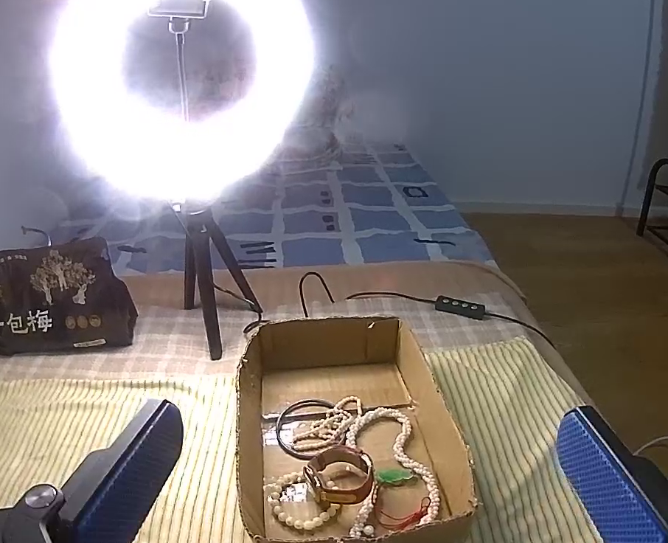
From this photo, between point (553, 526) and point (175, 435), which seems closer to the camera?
point (175, 435)

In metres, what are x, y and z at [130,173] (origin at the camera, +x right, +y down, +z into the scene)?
(-0.235, -0.112, 0.478)

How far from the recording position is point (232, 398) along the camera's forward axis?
47.7cm

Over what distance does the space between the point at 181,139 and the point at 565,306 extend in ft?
3.921

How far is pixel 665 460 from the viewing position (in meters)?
0.692

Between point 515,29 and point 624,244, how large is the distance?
1013mm

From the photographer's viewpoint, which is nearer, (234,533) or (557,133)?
(234,533)

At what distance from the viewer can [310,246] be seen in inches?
33.73

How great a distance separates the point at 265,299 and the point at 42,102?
2.712 ft

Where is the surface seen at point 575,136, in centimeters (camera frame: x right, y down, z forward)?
(107.9, -61.0, 177.2)

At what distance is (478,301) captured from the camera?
63.9 cm

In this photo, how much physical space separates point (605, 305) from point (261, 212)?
1068 millimetres

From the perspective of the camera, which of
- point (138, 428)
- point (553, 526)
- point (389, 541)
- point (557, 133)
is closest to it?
point (138, 428)

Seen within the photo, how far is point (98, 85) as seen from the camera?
427mm

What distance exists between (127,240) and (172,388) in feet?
1.684

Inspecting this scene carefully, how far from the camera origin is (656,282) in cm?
134.3

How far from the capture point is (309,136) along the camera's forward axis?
4.098 feet

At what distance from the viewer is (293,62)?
1.446 feet

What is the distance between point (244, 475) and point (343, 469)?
0.104m

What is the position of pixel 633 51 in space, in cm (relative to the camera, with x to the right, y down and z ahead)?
(134.6, -101.2, 155.4)

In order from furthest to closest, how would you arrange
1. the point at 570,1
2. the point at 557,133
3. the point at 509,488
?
the point at 557,133 > the point at 570,1 > the point at 509,488

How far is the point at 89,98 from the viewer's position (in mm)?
427
